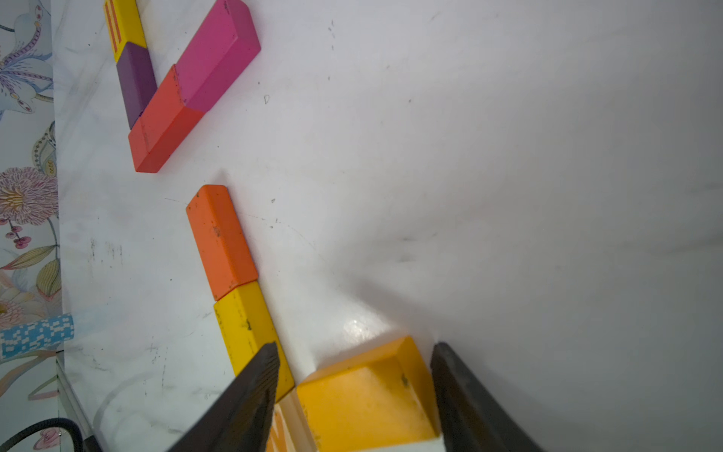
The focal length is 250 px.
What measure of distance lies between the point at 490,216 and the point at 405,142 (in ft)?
0.129

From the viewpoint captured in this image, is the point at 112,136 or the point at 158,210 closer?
the point at 158,210

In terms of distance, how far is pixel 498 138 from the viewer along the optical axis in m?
0.082

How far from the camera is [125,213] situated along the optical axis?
0.831 ft

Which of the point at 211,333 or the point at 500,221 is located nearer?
the point at 500,221

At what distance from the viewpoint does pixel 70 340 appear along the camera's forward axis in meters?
0.408

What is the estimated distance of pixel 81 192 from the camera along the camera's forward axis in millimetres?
333

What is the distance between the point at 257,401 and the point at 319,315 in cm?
5.0

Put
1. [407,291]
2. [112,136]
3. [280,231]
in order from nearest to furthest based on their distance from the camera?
1. [407,291]
2. [280,231]
3. [112,136]

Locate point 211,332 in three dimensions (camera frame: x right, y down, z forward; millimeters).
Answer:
(-101, 77, 181)

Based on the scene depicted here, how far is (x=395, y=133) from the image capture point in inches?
3.93

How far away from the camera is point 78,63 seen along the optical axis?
309 mm

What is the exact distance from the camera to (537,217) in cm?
7.8

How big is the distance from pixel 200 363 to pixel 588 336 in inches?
9.08

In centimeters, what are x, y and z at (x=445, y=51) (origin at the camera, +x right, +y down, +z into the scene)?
(3.3, -5.4, 8.8)

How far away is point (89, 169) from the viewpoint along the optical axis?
0.310 meters
